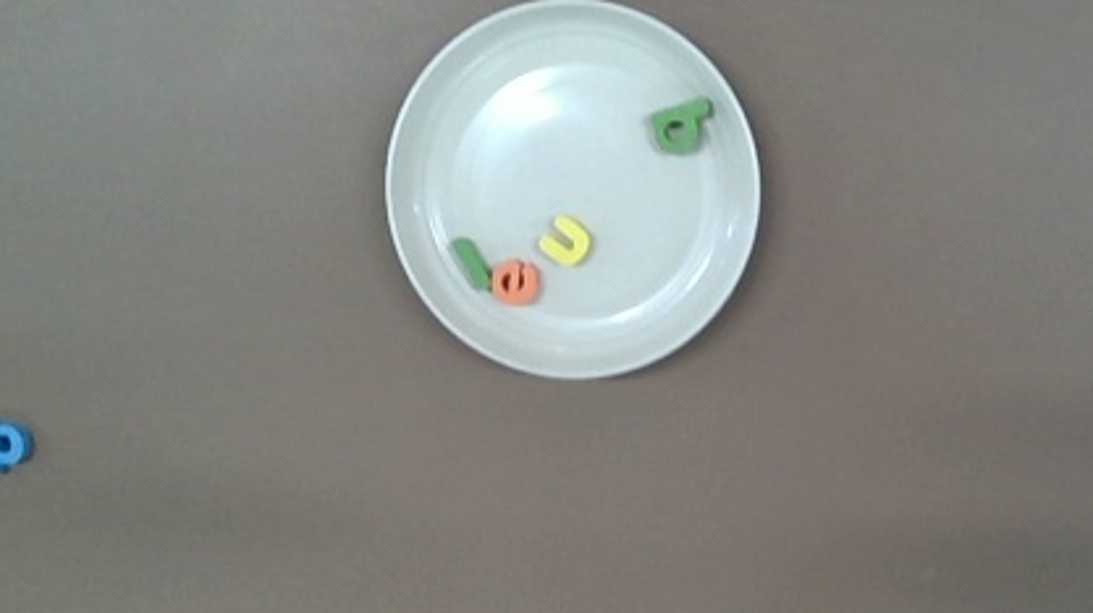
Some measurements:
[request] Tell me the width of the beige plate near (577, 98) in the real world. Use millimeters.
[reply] 201
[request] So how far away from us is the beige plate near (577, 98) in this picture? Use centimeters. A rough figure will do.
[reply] 54
